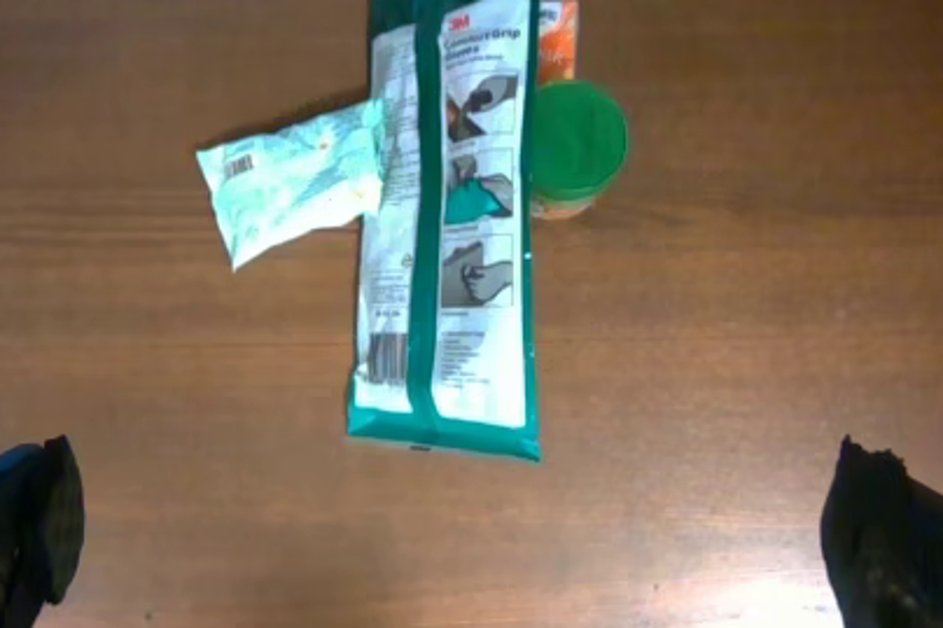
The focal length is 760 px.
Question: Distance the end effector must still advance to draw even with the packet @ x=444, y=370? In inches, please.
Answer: 11.0

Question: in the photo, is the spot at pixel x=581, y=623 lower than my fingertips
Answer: yes

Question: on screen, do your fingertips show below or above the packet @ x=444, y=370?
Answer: below

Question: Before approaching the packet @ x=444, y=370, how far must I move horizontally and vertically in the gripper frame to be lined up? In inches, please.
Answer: 0.1 right / 7.2 down

